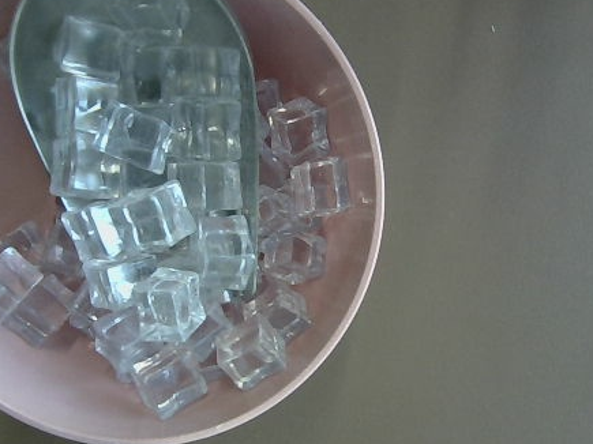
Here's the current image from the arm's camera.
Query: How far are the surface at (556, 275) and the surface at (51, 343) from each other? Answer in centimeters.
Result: 26.1 cm.
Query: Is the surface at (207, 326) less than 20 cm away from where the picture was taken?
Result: No.
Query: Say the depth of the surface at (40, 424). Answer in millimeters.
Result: 250 mm.
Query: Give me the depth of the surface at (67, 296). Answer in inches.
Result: 11.6 in.
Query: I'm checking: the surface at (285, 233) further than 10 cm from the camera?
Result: Yes.
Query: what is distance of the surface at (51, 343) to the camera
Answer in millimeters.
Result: 296 mm.
